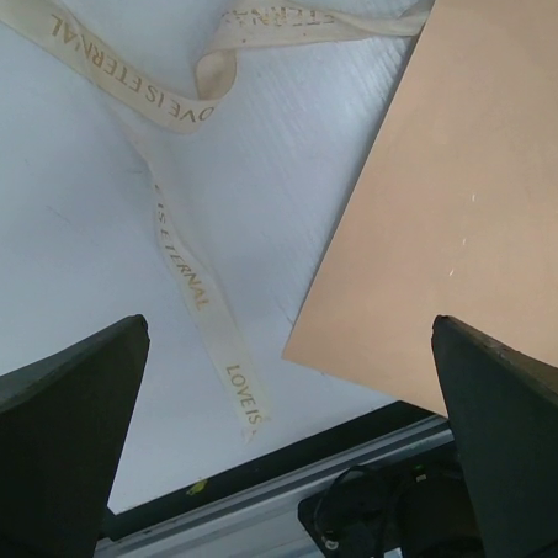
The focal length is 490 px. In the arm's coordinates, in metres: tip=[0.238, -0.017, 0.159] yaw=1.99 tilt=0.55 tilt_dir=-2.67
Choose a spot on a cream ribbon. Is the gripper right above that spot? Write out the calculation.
Cream ribbon: pixel (259, 21)
Where the gripper would land: (300, 216)
Error right in the image: about -0.021 m
Error up in the image: about 0.102 m
Image right, in the arm's axes = (cos(yaw), sin(yaw)) = (cos(1.99), sin(1.99)) = (-0.407, 0.913)
Image up, in the arm's axes = (-sin(yaw), cos(yaw)) = (-0.913, -0.407)
Move = error right * image right + error up * image up = -0.021 * (-0.407, 0.913) + 0.102 * (-0.913, -0.407) = (-0.085, -0.061) m
New position = tip + move = (0.238, -0.017) + (-0.085, -0.061) = (0.153, -0.078) m
Length of the move = sqrt((-0.085)^2 + (-0.061)^2) = 0.105 m
Lined up (within 0.02 m)? 0.105 >= 0.02, so no
